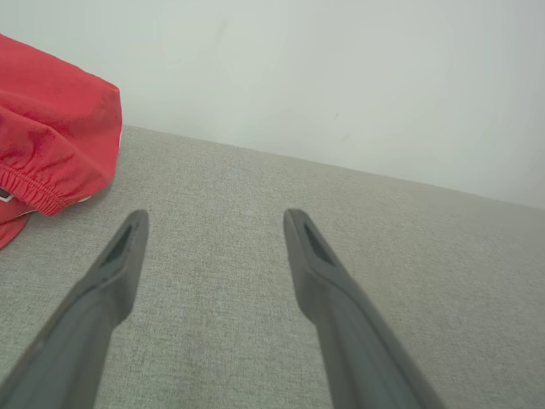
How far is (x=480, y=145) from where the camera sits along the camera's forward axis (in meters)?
0.72

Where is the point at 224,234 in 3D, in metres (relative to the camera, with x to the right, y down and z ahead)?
(-0.041, 0.026, 0.281)

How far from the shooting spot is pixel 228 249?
0.27m

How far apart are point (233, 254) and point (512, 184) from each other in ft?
2.41

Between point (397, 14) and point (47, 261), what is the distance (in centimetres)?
61.3

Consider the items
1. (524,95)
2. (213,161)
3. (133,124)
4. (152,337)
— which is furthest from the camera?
(524,95)

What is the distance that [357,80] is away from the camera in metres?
0.62

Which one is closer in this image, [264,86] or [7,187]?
[7,187]

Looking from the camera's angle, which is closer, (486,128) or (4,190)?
(4,190)

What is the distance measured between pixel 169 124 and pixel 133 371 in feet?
1.66

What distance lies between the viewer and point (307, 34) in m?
0.57

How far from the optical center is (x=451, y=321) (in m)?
0.28

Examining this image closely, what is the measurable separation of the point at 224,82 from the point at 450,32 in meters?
0.38

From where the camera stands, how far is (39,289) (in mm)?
190

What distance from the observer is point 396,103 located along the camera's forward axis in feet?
2.13

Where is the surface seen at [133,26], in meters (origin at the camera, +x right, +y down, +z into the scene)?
(-0.225, -0.291, 0.516)

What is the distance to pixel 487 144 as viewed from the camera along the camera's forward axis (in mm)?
718

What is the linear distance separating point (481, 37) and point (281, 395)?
663 millimetres

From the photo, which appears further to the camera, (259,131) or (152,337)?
(259,131)

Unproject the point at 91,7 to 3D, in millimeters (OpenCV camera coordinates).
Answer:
(-286, -316, 492)

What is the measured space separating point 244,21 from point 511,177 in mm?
622

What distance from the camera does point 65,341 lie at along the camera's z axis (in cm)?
5.9

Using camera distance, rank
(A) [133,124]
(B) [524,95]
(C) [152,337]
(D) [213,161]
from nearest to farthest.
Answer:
(C) [152,337] → (D) [213,161] → (A) [133,124] → (B) [524,95]
